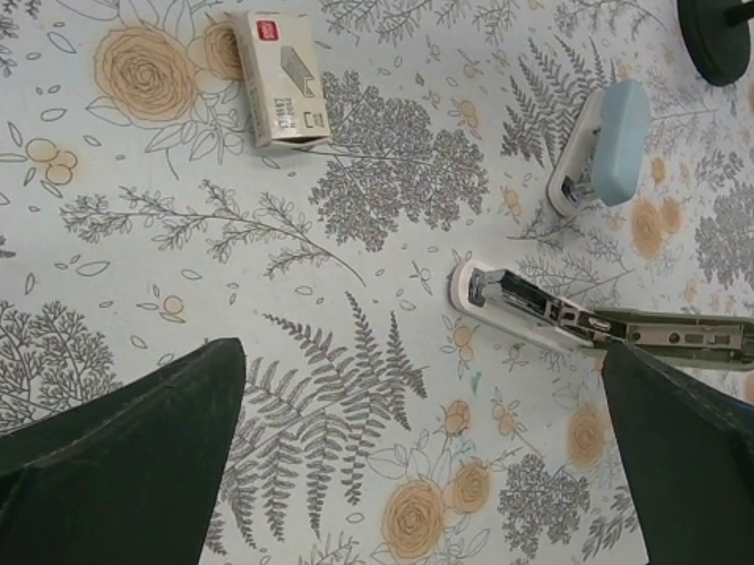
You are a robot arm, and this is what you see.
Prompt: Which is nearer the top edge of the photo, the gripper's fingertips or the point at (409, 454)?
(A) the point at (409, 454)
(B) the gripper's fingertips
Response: (B) the gripper's fingertips

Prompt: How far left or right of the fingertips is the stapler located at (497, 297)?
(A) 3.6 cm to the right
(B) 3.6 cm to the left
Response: (A) 3.6 cm to the right

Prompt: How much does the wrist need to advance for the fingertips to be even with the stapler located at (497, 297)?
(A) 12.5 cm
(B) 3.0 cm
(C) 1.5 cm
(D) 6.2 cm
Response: (A) 12.5 cm

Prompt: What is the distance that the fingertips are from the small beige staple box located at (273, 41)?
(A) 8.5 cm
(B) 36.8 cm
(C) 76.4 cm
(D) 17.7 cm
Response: (D) 17.7 cm

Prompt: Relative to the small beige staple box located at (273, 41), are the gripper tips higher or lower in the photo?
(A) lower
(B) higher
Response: (A) lower

